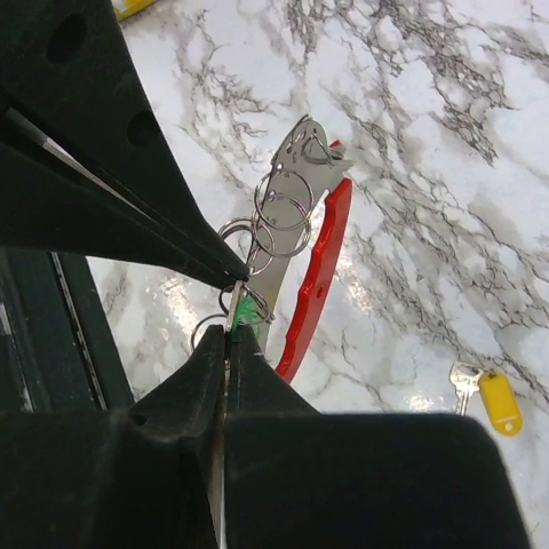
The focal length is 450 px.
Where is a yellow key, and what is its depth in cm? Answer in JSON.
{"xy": [496, 394], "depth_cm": 34.3}
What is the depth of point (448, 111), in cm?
40.6
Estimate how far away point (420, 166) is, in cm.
40.0
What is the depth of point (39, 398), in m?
0.429
